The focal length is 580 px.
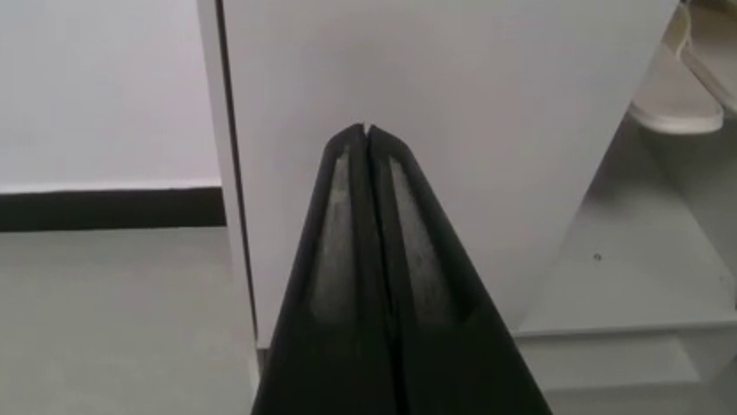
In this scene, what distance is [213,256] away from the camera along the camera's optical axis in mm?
752

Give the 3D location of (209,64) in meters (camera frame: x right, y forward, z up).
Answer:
(-0.079, 0.280, 0.071)

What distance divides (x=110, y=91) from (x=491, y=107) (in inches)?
17.83

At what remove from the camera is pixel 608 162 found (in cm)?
71.7

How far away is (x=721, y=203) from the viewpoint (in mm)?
635

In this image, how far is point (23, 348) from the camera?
2.124 feet

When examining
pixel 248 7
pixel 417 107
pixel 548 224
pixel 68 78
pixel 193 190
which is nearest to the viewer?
pixel 248 7

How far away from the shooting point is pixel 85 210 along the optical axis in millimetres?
725

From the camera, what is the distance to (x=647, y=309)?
59.5cm

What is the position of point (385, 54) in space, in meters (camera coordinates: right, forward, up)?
(0.008, 0.298, 0.079)

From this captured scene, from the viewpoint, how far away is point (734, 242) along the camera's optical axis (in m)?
0.617

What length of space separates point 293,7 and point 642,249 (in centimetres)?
51.3

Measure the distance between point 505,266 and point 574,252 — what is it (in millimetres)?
193

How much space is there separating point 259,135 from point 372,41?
83 millimetres

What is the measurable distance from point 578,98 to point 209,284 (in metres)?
0.522

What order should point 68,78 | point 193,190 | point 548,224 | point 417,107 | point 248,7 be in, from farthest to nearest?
point 193,190, point 68,78, point 548,224, point 417,107, point 248,7

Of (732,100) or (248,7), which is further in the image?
(732,100)

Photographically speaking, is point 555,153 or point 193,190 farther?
point 193,190

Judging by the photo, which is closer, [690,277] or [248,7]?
[248,7]

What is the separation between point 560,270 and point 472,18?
0.384 metres

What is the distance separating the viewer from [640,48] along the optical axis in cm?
32.6

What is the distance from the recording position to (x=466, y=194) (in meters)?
0.393

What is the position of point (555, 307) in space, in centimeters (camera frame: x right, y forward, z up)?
(17.9, 58.7, -9.6)
